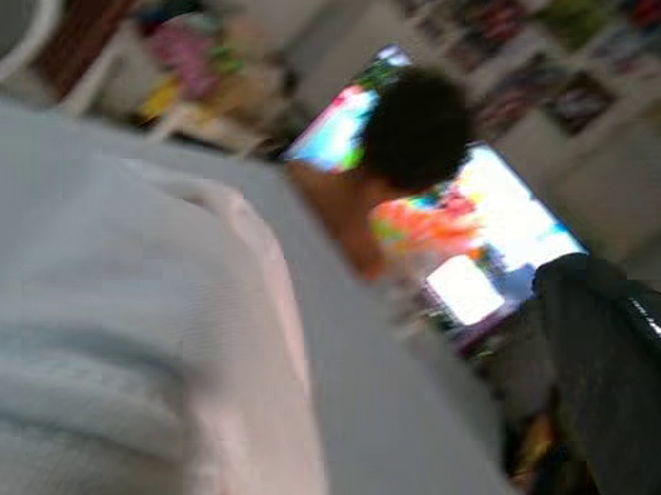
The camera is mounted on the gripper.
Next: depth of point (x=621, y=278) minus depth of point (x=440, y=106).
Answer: Around -0.814 m
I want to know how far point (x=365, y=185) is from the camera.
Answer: Around 0.913 m
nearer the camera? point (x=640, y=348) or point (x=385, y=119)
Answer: Point (x=640, y=348)
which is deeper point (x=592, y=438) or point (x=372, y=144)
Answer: Point (x=372, y=144)
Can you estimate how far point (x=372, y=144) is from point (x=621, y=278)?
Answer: Around 0.849 m
